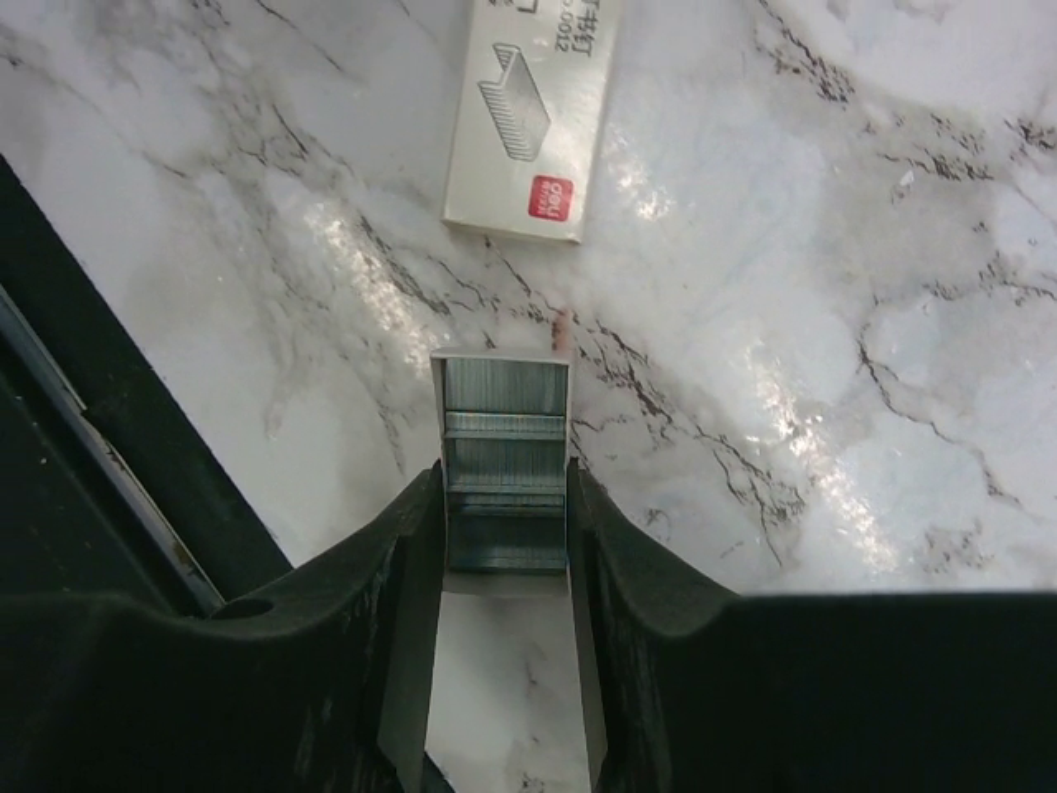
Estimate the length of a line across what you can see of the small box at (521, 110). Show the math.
Actual span ≈ 2.9 cm
Opposite edges: (460, 102), (601, 122)
Span in pixels = √((601 - 460)² + (122 - 102)²) = 142 px
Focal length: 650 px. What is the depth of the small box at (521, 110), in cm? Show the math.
Distance = focal length · actual span / span in pixels = 650 · 2.9 / 142 = 13.3 cm
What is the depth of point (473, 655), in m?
0.17
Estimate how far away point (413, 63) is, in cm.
14.7
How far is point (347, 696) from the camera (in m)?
0.07
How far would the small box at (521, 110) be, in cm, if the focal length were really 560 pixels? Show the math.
Distance = focal length · actual span / span in pixels = 560 · 2.9 / 142 = 11.4 cm
